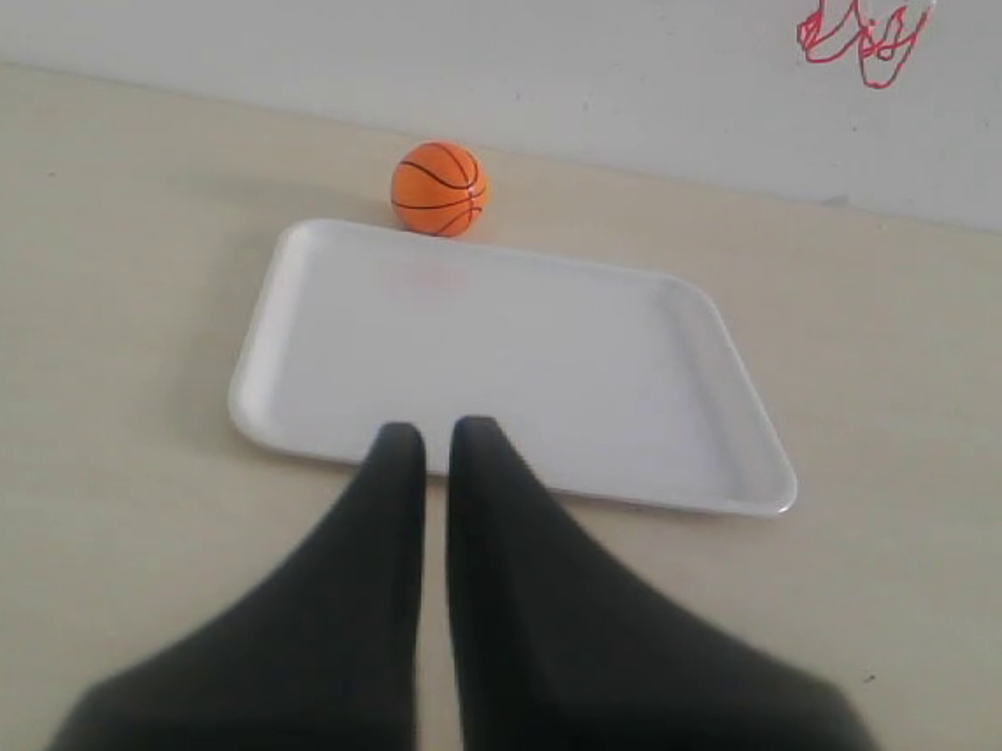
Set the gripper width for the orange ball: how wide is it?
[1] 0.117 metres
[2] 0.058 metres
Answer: 2
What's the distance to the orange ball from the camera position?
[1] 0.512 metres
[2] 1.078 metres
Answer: 1
